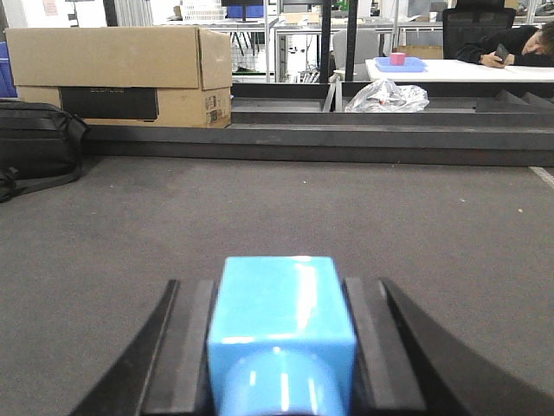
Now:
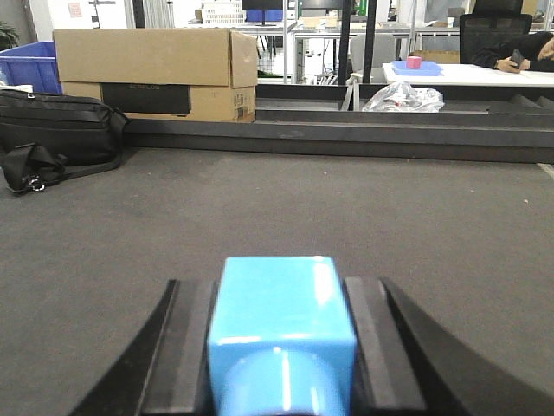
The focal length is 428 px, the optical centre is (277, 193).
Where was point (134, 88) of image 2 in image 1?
[96, 92]
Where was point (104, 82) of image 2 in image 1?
[63, 86]
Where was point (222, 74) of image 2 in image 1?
[192, 75]
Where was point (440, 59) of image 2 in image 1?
[423, 54]
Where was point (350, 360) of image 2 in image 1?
on the gripper
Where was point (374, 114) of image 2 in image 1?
[356, 115]
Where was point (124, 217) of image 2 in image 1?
[78, 238]
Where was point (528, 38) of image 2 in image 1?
[512, 32]
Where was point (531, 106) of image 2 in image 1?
[518, 103]
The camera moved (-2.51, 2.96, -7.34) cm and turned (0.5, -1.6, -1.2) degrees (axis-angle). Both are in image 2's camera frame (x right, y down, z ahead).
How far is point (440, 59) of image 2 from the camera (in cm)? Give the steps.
Same point in image 1: (423, 54)
Lens distortion: small
Without the rotation = (423, 54) rotated by (-0.5, 1.6, 1.2) degrees = (439, 60)
Parallax in x = 439 - 440 = -1 px, too small to triangulate
Depth by eye ≈ 310.0 cm
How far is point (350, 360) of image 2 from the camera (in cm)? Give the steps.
Same point in image 1: it moves with the camera, so can't triangulate
Depth by eye ≈ 8.8 cm
